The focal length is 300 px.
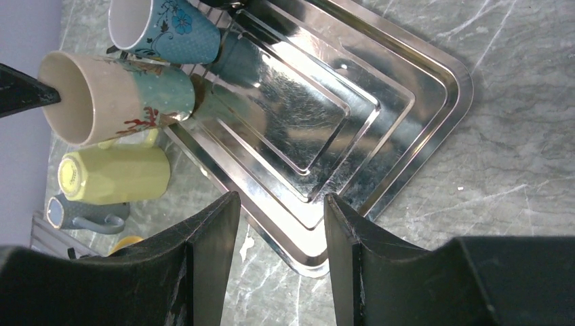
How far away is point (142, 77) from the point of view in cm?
30.8

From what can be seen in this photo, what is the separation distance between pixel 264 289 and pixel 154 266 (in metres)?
0.322

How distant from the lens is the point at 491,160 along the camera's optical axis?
246 millimetres

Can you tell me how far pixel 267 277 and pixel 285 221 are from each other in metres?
0.075

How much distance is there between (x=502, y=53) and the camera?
0.242 m

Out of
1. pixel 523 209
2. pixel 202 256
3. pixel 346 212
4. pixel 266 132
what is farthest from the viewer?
pixel 266 132

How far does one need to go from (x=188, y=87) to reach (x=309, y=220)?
220 mm

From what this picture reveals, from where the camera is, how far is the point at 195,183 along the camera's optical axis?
40.3 centimetres

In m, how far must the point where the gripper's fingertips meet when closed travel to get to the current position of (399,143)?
0.172

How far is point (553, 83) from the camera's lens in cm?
22.7

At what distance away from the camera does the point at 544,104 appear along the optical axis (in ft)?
0.753

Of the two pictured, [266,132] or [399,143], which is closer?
[399,143]

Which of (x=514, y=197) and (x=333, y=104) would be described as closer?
(x=514, y=197)

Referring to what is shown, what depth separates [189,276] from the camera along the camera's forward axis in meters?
0.079

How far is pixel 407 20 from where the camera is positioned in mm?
275

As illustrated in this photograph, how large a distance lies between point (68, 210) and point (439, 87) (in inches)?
18.98

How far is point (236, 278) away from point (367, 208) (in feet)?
0.643

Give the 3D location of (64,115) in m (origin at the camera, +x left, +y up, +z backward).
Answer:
(0.244, 0.050, -0.311)

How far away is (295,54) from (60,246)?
23.32 inches

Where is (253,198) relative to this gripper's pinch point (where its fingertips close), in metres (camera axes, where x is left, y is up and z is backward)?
(0.041, -0.026, -0.207)

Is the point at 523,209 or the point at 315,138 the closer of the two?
the point at 523,209

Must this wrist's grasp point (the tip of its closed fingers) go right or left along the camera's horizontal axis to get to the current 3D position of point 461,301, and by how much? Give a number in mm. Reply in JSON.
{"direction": "right", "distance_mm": 26}

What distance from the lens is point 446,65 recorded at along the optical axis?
0.827ft

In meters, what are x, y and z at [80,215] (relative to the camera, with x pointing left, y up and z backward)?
(0.301, -0.076, -0.412)

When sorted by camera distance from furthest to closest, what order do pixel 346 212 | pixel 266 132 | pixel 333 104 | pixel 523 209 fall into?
pixel 266 132
pixel 333 104
pixel 523 209
pixel 346 212

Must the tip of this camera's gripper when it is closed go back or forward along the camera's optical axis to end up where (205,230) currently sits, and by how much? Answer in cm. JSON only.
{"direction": "back", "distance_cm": 5.6}

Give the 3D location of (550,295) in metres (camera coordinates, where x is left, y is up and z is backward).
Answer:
(-0.027, -0.014, -0.030)
